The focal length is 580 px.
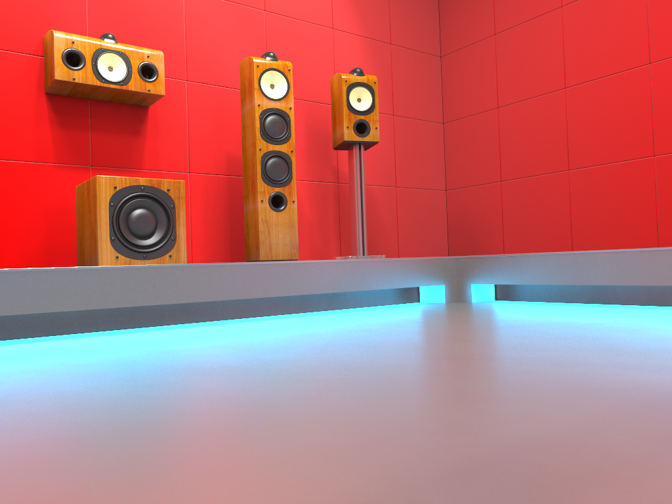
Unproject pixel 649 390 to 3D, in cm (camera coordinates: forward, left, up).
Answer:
(98, -53, -23)

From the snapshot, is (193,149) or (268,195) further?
(193,149)

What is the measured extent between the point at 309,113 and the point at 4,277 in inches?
85.0

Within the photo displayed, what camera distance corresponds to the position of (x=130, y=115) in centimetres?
296

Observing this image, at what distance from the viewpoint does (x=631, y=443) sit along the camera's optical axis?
2.30 feet

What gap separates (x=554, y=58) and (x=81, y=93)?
2.72 m

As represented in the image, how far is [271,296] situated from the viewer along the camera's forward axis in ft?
8.20

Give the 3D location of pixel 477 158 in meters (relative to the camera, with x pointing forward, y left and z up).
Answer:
(4.08, -0.99, 0.66)

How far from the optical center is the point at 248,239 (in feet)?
9.67

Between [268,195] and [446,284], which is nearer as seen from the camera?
[268,195]

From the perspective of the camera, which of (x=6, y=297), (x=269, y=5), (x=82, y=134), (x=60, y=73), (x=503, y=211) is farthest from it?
(x=503, y=211)

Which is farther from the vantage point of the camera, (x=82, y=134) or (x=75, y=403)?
(x=82, y=134)

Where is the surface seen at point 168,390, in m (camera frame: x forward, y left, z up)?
(1.11, 0.32, -0.26)

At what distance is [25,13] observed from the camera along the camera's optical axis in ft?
8.84

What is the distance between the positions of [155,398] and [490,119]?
3458 mm

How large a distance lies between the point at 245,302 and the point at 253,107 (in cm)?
95

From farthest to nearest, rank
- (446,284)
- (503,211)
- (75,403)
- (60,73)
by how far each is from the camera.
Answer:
1. (503,211)
2. (446,284)
3. (60,73)
4. (75,403)

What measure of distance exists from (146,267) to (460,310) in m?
1.40

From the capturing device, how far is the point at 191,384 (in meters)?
1.16

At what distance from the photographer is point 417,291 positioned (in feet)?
10.8

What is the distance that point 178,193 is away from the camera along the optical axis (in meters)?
2.46

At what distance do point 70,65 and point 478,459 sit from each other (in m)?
2.57

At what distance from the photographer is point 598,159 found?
3.37 metres
